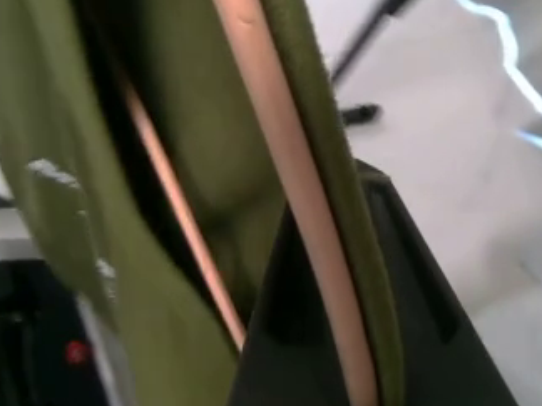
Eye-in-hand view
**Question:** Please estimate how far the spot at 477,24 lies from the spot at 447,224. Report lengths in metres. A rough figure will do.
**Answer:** 0.59 metres

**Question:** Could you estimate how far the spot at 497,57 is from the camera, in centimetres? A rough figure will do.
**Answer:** 142 centimetres

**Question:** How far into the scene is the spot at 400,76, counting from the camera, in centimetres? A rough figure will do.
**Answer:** 134 centimetres

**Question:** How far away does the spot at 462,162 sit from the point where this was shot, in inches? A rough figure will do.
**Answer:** 51 inches

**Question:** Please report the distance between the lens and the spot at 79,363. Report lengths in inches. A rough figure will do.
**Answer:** 30 inches

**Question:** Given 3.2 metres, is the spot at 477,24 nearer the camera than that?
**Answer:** Yes

